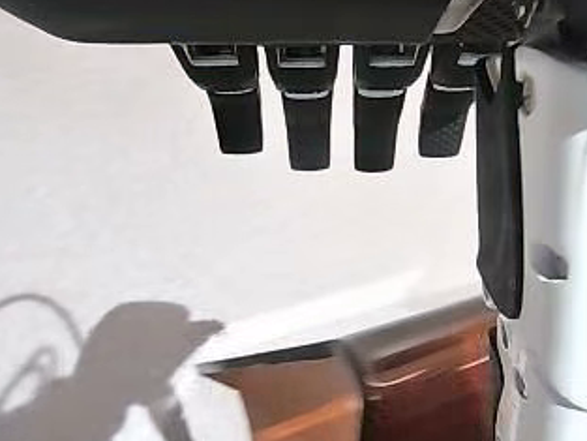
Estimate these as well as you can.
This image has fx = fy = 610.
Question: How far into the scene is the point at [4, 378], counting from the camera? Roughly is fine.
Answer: 56 cm

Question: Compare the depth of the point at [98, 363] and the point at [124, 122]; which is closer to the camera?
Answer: the point at [98, 363]

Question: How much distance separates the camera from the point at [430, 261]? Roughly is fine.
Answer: 78 cm

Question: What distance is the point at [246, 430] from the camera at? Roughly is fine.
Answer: 62 cm

